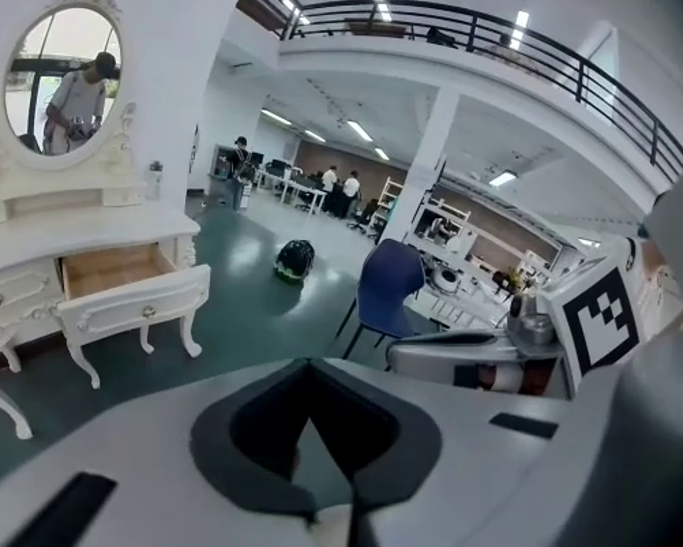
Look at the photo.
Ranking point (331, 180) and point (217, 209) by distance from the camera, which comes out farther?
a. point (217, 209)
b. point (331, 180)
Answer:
b
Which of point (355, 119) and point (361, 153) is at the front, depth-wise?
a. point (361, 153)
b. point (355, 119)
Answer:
b
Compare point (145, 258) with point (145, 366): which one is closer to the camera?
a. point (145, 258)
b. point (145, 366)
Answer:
a
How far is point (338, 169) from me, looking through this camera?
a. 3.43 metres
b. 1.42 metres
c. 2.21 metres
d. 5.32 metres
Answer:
d
